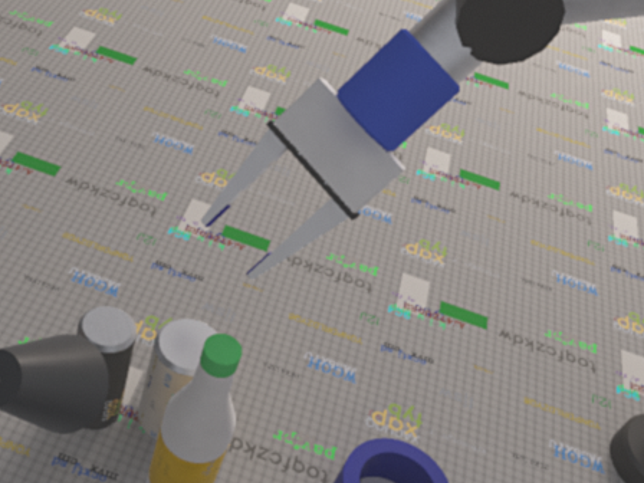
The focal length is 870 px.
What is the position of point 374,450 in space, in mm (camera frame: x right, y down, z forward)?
(50, 203, 854)

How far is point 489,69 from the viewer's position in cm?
154.3

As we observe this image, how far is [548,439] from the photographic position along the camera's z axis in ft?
3.26

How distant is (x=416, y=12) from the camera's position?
5.327 feet

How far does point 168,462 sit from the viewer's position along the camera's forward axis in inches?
28.36

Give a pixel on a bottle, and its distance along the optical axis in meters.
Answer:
[194, 437], 0.690 meters

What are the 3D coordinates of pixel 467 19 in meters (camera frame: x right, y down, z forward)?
(0.108, -0.167, 0.682)

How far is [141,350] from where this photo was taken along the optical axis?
0.92m

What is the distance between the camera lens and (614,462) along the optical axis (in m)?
0.99

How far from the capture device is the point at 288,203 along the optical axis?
1153mm

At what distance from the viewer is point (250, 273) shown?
773 millimetres
